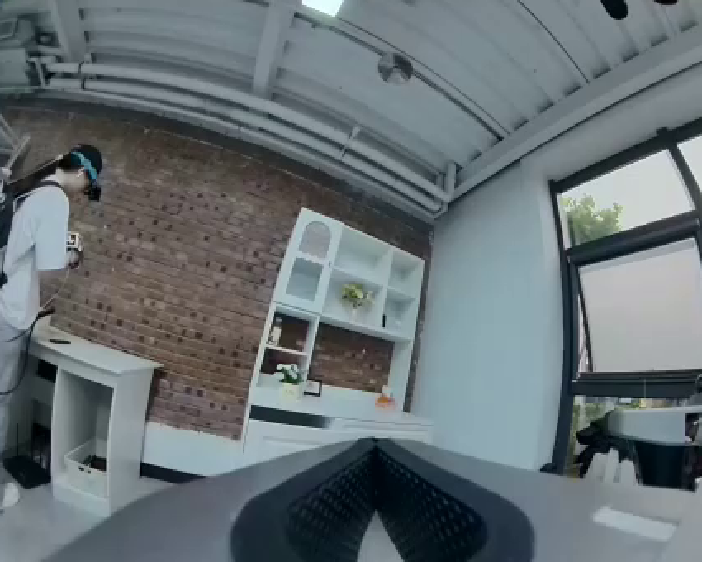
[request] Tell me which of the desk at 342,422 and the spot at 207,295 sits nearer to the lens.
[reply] Going with the desk at 342,422.
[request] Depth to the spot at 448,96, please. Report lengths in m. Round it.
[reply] Its depth is about 1.64m.
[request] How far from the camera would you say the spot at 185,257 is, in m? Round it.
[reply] About 1.57m.
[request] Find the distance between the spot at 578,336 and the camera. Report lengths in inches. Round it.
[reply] Looks like 44in.
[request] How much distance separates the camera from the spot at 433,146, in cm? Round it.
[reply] I'd estimate 207cm.
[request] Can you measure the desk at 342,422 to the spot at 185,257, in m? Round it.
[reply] About 1.46m apart.
